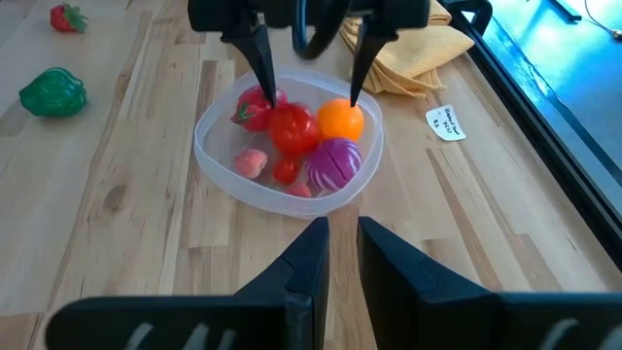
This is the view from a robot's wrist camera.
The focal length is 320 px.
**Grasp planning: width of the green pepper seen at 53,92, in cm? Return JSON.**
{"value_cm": 5.9}

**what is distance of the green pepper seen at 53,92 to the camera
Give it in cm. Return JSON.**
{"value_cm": 33.7}

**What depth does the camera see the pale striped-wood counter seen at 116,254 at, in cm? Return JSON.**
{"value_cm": 27.2}

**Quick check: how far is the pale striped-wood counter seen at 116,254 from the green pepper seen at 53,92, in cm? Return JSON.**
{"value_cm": 20.3}

